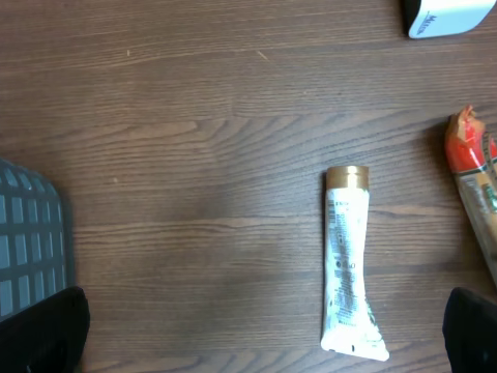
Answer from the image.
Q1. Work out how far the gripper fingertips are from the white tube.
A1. About 31.0 cm

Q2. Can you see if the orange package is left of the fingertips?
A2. No

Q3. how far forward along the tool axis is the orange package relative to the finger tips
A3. About 23.9 cm

